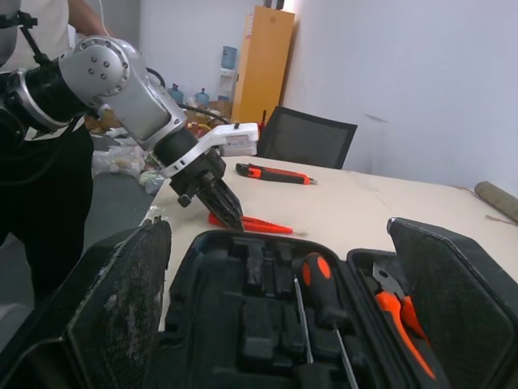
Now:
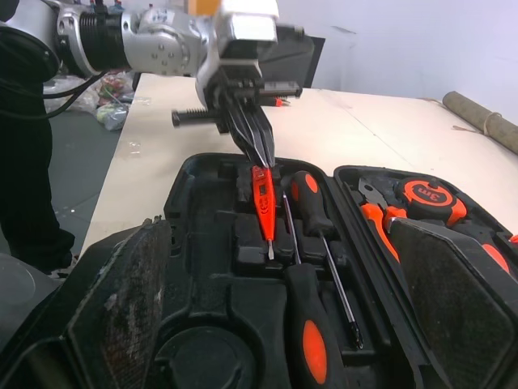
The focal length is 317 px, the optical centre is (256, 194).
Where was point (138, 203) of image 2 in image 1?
hidden
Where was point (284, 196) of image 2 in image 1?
[295, 280]
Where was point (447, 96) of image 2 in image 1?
[479, 185]
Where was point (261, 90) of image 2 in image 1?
moved
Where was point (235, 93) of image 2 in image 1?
moved
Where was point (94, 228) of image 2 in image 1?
hidden
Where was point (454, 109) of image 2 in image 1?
[487, 199]
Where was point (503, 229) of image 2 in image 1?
out of view
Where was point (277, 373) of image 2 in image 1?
out of view
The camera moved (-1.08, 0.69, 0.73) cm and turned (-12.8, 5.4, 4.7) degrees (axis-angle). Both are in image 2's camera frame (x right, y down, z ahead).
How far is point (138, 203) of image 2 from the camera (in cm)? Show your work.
Same point in image 1: hidden, so can't triangulate
Depth by eye: about 28.7 cm
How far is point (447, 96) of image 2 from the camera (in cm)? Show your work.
Same point in image 1: (479, 185)
Lens distortion: too large to triangulate
Depth by eye: about 72.9 cm
